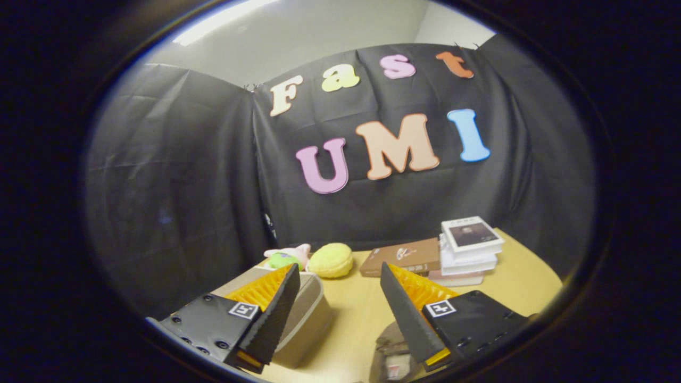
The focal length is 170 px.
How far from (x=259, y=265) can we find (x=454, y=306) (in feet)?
2.971

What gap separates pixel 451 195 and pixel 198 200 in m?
1.211

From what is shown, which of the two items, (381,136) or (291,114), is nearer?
(381,136)

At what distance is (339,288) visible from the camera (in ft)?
1.616

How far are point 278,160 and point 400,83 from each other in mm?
913

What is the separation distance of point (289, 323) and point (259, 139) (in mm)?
1175

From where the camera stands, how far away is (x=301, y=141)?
0.979 meters

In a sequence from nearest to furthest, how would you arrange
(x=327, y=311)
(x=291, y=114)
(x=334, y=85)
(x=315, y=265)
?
1. (x=327, y=311)
2. (x=315, y=265)
3. (x=334, y=85)
4. (x=291, y=114)

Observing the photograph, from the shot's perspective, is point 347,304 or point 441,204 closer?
point 347,304

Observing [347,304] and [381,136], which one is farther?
[381,136]

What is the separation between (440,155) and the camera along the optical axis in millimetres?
731

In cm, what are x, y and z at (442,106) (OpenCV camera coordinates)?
(49.7, -53.4, 66.6)

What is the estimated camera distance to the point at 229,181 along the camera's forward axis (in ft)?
2.638

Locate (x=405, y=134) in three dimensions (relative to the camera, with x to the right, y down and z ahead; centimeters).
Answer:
(29.6, -36.1, 77.1)

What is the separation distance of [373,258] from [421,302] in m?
0.545

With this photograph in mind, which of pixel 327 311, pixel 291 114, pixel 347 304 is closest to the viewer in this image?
pixel 327 311

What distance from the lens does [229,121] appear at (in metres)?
0.810

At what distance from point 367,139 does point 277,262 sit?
77.1 centimetres

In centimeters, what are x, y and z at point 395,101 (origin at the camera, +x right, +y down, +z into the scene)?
(26.0, -57.8, 75.0)

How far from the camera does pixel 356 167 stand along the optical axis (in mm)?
893

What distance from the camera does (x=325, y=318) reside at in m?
0.325

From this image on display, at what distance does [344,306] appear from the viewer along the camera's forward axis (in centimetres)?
39.8

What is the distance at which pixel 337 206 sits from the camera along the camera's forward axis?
3.196ft
